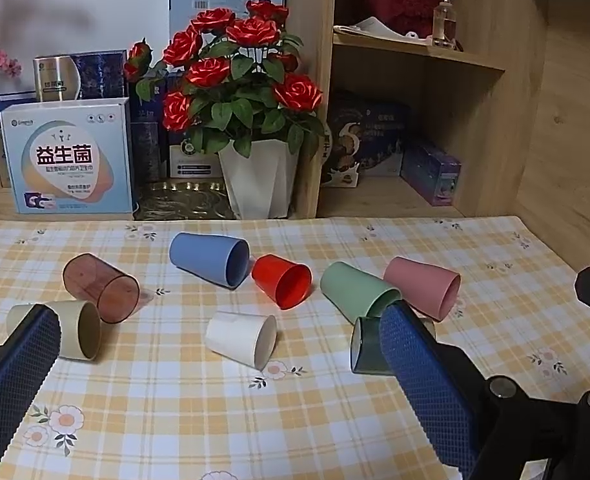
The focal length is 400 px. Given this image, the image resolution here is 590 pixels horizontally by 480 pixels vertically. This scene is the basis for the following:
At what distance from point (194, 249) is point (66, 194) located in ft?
1.244

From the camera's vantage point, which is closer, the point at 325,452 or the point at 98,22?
the point at 325,452

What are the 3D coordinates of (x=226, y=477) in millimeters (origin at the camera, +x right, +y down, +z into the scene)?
(-52, 224, 321)

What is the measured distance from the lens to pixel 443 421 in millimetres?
84

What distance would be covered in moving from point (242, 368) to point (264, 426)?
0.085 m

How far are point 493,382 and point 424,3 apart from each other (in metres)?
0.930

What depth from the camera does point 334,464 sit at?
34.8 centimetres

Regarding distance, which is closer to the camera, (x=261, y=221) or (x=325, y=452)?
(x=325, y=452)

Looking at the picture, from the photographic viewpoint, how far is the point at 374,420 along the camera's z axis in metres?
0.398

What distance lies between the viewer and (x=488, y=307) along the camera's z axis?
58.1 centimetres

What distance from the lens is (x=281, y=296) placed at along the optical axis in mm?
555

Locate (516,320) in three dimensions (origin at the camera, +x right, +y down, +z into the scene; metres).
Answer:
(0.359, 0.136, 0.557)

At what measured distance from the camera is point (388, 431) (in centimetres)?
38.6

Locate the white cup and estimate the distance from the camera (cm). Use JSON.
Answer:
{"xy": [241, 336], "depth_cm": 42.1}

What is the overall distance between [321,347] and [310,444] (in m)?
0.141

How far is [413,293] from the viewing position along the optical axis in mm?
547

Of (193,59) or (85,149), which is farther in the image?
(85,149)

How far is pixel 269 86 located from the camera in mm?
606
